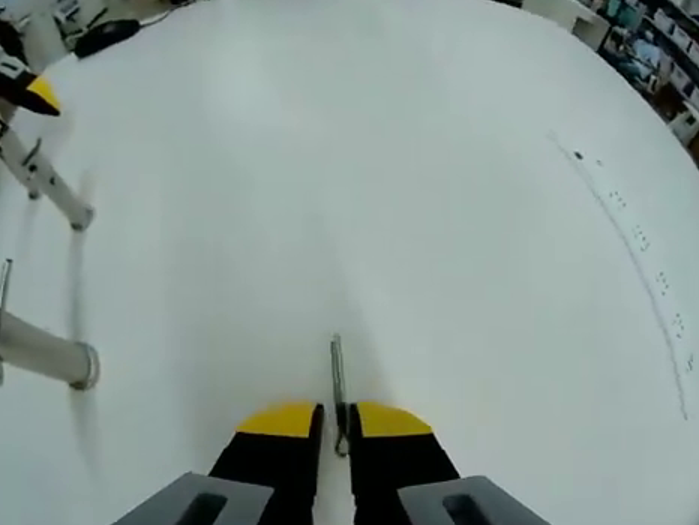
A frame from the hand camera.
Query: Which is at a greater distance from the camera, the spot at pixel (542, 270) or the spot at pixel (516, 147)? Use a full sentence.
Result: Of the spot at pixel (542, 270) and the spot at pixel (516, 147), the more remote from the camera is the spot at pixel (516, 147).
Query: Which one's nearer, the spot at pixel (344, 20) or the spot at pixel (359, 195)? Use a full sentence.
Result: In this photo, of the spot at pixel (344, 20) and the spot at pixel (359, 195), the one closer to the camera is the spot at pixel (359, 195).
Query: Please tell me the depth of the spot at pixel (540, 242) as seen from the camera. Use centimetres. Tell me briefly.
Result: The spot at pixel (540, 242) sits 17.2cm from the camera.
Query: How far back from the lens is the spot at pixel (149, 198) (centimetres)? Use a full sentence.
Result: The spot at pixel (149, 198) has a depth from the camera of 15.8cm.
